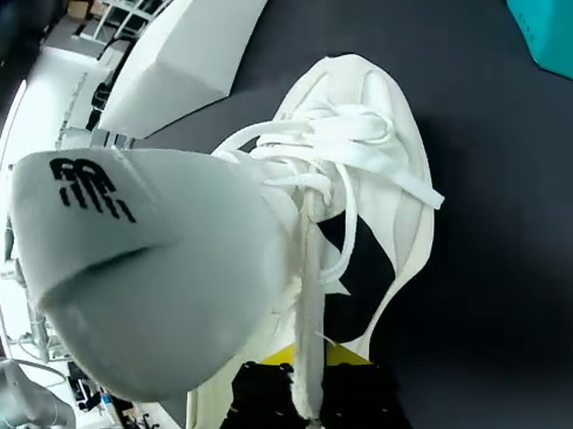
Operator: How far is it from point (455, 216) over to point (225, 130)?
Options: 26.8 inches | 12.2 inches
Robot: 12.2 inches
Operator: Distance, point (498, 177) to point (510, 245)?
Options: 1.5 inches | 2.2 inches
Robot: 2.2 inches
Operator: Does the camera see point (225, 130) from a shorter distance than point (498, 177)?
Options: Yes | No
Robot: No
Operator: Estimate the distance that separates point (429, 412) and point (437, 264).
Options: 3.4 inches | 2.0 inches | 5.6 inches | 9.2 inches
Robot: 5.6 inches
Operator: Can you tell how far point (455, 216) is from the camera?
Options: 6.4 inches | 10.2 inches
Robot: 6.4 inches
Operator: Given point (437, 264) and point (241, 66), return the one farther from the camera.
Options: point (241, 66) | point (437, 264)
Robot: point (241, 66)
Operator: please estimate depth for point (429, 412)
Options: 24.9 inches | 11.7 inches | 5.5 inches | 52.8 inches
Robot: 5.5 inches
